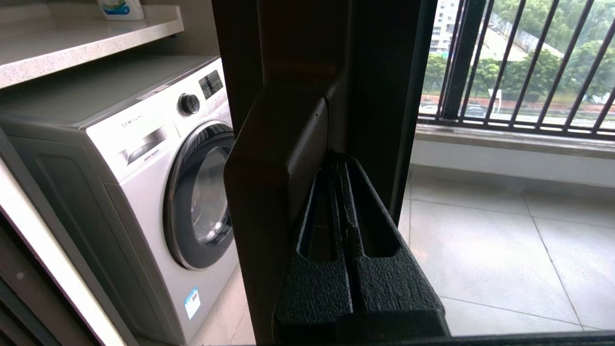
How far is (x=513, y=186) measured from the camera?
1.602 m

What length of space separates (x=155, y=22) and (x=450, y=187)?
148.6 centimetres

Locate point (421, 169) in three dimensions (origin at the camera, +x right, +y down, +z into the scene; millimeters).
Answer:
(624, -21, 1724)

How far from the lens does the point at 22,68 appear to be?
669mm

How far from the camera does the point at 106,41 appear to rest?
84.5 cm

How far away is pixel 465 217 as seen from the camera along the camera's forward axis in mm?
1455

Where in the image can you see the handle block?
(274, 182)

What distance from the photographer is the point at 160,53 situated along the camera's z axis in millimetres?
1067

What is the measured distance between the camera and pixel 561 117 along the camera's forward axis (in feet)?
5.040

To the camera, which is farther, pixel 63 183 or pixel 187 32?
pixel 187 32

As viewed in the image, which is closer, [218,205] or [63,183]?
[63,183]

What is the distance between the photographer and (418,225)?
142.8cm

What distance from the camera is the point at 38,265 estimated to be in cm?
52.2

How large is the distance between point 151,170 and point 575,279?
1533 mm

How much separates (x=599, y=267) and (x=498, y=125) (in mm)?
746

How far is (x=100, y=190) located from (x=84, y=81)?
0.331m

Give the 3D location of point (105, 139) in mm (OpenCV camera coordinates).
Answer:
(-400, -67, 620)
